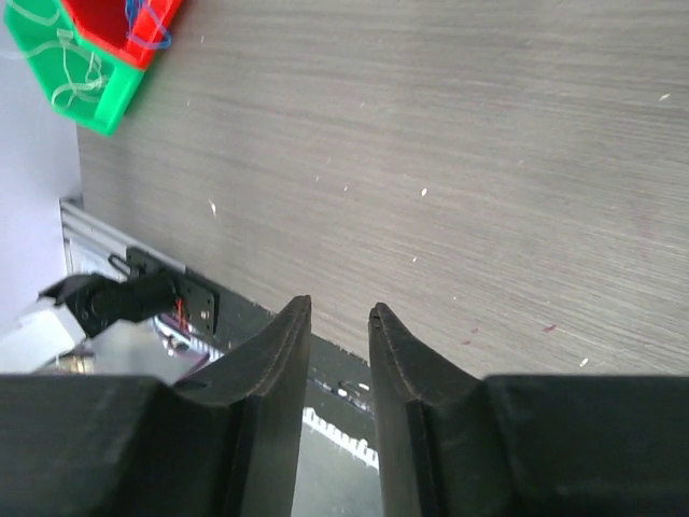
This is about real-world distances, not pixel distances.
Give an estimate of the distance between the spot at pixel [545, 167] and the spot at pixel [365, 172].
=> 15.3 centimeters
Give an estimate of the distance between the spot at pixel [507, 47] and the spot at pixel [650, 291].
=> 19.9 centimeters
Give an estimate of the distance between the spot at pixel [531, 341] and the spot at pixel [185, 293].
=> 44.4 centimeters
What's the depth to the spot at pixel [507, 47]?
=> 30.1 centimeters
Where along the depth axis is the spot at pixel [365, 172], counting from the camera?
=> 39.1 centimeters
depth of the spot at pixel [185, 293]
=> 58.2 centimeters
